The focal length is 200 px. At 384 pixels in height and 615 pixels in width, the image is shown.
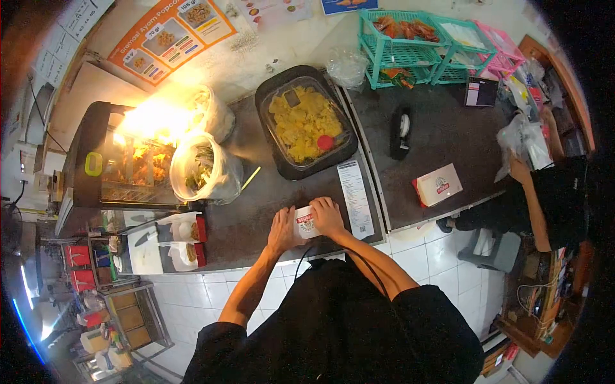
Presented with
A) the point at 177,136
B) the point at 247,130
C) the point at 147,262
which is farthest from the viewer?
the point at 147,262

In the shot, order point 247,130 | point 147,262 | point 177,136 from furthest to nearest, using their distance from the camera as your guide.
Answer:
point 147,262 > point 247,130 > point 177,136

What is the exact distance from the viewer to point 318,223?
62.4 cm

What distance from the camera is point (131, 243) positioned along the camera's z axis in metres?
1.015

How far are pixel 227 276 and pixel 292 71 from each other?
1.738 meters

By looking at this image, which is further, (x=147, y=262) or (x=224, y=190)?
(x=147, y=262)

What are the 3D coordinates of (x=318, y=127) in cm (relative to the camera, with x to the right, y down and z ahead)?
(6.8, -26.6, 70.3)

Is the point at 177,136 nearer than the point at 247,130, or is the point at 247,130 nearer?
the point at 177,136

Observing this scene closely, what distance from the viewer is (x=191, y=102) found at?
64.5 cm

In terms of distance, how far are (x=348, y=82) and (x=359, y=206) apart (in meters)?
0.471

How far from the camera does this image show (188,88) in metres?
0.624

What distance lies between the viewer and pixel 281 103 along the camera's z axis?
0.752 meters

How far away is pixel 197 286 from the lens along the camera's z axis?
1755mm

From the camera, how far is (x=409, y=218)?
0.645 meters

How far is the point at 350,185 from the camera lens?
0.692m

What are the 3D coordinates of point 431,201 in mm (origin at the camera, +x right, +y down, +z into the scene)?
(449, 9, 568)

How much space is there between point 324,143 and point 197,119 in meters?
0.515

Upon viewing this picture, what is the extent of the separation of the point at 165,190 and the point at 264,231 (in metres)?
0.524

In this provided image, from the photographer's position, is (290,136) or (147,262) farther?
(147,262)

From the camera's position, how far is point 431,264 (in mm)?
1255

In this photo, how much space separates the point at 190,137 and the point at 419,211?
0.939 metres

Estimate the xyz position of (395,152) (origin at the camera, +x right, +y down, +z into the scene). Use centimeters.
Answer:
(36.8, -17.8, 68.1)

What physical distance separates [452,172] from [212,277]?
6.717 feet
